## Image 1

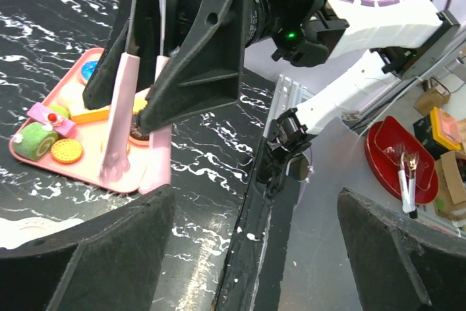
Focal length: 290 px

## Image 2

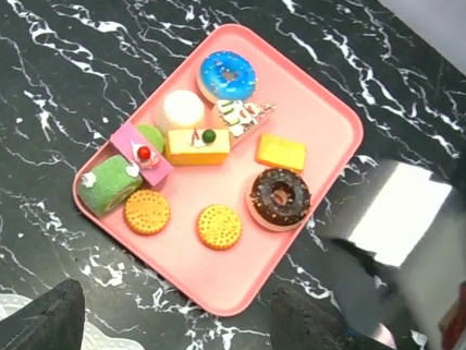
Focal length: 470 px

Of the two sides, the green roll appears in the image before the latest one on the left.
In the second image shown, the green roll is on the left.
